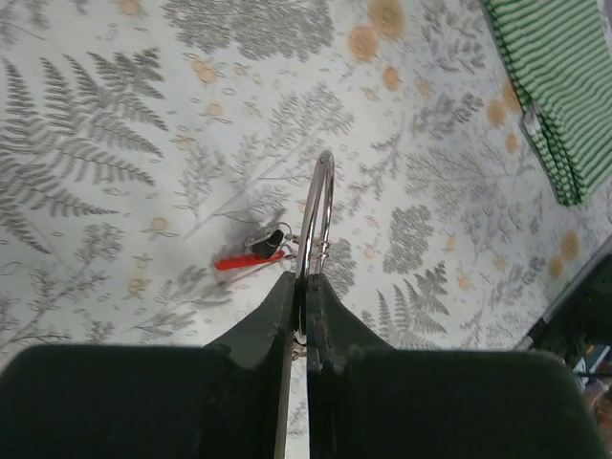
(1) which one is more distant the spot at column 106, row 207 or the spot at column 566, row 337
Solution: spot at column 566, row 337
(2) What's the depth to the spot at column 142, row 38? In cm, please. No need to be exact. Just the number.
Solution: 24
(3) What's the range from the camera to the spot at column 61, row 76? In cm, please. No need to be exact. Just the number.
Solution: 22
(4) Measure the spot at column 61, row 76 to the spot at column 106, row 207, straight line. In cm, please. No need to be exact. Just the number.
Solution: 8
(5) Depth estimate for the spot at column 532, row 96, please. In cm, please. No need to be exact. Just the number.
Solution: 40
(6) What's the range from the camera to the spot at column 382, row 25? In cm, please. No need to be exact. Just the number.
Solution: 32
